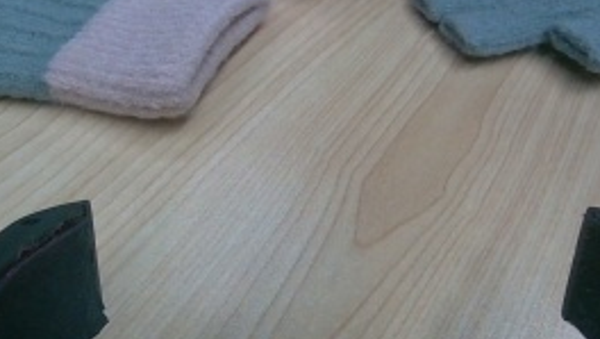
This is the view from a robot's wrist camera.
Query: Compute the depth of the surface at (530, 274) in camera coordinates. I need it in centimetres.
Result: Roughly 13.3 cm
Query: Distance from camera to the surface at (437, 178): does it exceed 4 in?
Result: Yes
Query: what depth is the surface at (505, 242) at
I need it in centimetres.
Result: Roughly 14.0 cm
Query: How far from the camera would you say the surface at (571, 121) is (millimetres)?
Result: Roughly 176 mm
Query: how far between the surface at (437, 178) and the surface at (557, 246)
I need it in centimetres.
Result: Roughly 3.9 cm
